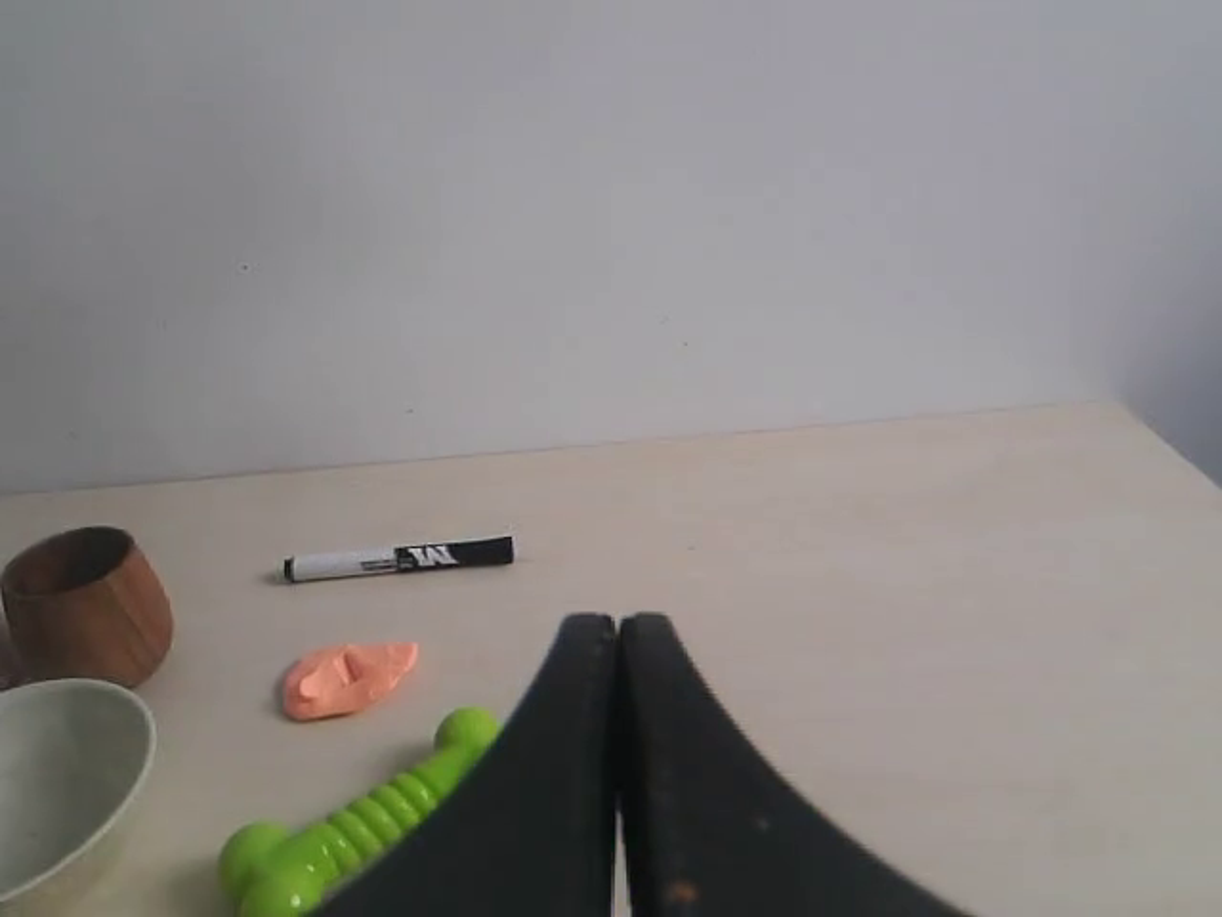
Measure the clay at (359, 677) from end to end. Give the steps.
Actual span ≈ 6.7 cm
Endpoints: (282, 687), (407, 671)
Apparent span = sqrt((407 - 282)^2 + (687 - 671)^2) = 126 px
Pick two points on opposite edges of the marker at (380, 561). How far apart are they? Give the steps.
Actual span ≈ 14.6 cm
Endpoints: (283, 570), (513, 550)
Apparent span = sqrt((513 - 283)^2 + (570 - 550)^2) = 231 px
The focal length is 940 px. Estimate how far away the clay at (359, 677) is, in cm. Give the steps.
Depth = focal length * actual span / apparent span = 940 * 6.7 / 126 = 50.0 cm
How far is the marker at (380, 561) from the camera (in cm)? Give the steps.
Depth = focal length * actual span / apparent span = 940 * 14.6 / 231 = 59.4 cm
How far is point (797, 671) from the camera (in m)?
0.507
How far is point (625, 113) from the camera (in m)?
0.615
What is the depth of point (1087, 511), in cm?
61.9
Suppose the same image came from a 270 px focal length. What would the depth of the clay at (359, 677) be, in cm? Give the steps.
Depth = focal length * actual span / apparent span = 270 * 6.7 / 126 = 14.4 cm
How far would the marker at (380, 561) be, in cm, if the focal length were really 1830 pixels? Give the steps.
Depth = focal length * actual span / apparent span = 1830 * 14.6 / 231 = 115.7 cm
